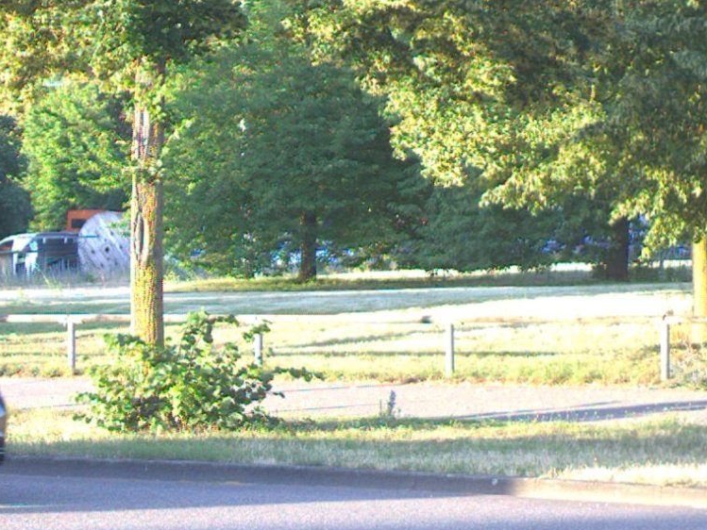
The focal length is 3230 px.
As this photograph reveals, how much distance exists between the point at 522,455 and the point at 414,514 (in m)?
3.36

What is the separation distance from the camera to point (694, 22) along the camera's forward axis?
30881mm

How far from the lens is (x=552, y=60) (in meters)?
26.8

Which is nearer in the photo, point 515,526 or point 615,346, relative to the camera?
point 515,526

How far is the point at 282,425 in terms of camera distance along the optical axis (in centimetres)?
2552

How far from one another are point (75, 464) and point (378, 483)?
281cm

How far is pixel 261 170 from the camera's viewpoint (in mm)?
71475

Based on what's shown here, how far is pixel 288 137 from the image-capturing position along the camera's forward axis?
70.8 meters

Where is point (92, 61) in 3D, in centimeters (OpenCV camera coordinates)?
(-226, -175, 2794)

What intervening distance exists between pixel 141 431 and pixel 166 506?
5.64 m

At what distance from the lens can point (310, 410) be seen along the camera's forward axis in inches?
1034

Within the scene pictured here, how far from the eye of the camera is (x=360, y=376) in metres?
31.9

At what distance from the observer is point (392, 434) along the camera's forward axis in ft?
82.5

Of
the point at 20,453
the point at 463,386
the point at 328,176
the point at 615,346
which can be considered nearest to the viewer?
the point at 20,453

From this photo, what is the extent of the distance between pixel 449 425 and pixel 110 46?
16.1 ft

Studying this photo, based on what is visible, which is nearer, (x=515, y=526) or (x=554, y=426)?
(x=515, y=526)

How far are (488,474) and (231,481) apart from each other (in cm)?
179

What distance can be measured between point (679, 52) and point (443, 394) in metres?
4.26

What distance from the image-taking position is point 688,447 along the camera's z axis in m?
23.2

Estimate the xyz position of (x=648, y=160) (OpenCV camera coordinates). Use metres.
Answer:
(3.10, -1.09, 34.11)

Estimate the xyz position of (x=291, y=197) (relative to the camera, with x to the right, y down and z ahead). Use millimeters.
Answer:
(-1377, -1476, 71403)

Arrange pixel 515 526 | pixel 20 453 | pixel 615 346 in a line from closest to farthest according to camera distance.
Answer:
pixel 515 526, pixel 20 453, pixel 615 346

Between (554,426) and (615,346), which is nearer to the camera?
(554,426)
